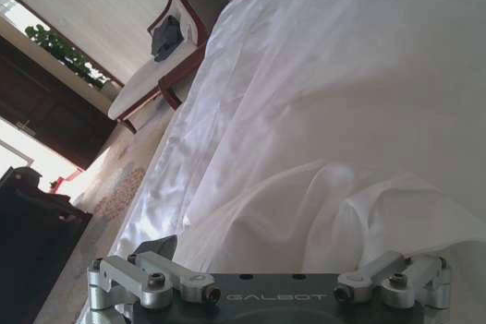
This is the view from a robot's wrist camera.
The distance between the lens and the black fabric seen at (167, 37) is 3.330 meters.
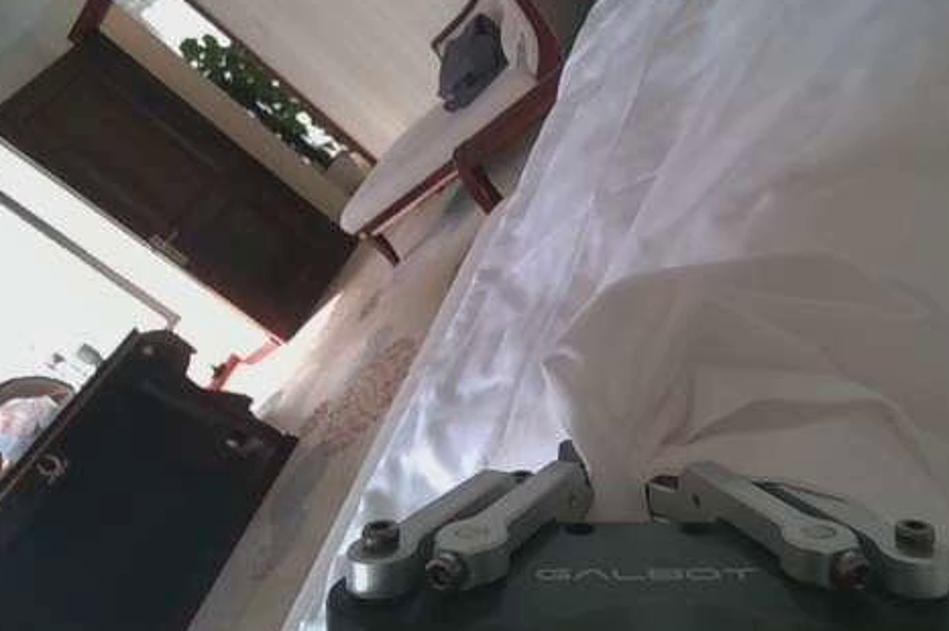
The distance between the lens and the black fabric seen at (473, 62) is 3.438 meters.
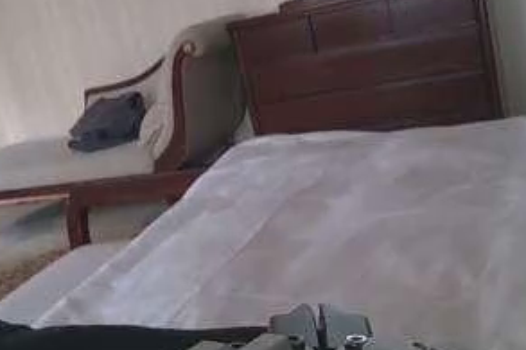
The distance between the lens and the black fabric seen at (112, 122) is 3.545 meters.
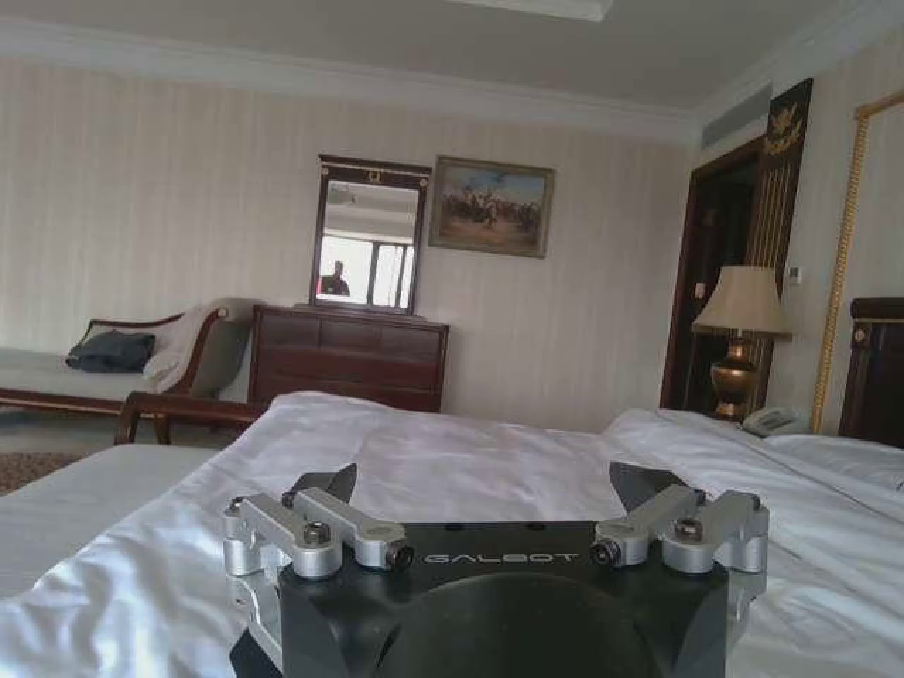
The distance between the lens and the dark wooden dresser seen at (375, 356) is 3.330 meters.
